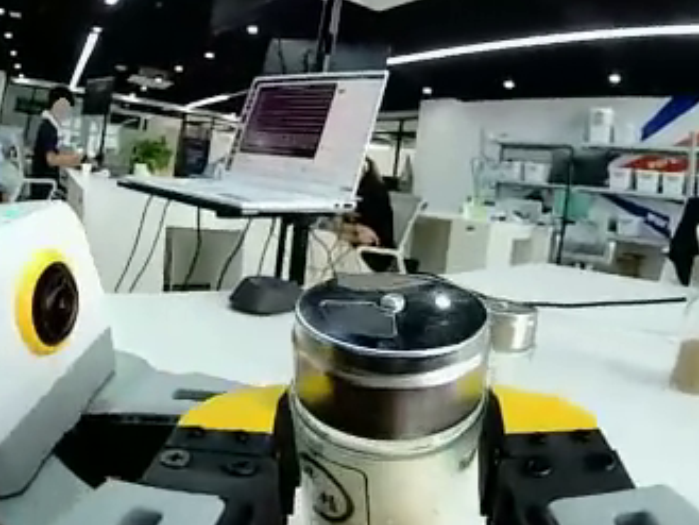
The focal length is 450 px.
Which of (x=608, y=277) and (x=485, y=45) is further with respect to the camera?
(x=485, y=45)

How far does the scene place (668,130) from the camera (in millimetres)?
4148

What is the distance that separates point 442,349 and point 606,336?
505 mm

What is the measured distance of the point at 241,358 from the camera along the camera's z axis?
0.352 meters

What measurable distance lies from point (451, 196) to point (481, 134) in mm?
914

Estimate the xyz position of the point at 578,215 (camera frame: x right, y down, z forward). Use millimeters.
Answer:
(1956, -351, 3475)

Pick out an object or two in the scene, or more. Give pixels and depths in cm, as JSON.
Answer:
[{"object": "seasoning bottle", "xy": [389, 424], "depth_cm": 8.8}]

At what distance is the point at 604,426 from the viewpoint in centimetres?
26.8

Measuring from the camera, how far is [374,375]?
8.6 cm

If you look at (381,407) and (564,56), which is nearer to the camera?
(381,407)

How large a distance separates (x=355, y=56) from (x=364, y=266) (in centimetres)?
114.7

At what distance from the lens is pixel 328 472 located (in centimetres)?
9.8

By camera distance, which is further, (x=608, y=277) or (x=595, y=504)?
(x=608, y=277)

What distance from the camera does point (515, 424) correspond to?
8.5cm

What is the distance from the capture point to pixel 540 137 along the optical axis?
516.6 centimetres

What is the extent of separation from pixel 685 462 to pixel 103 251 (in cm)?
202.2

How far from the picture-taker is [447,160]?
577.6cm

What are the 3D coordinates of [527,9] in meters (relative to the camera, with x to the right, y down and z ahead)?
(1.741, -2.445, 3.637)
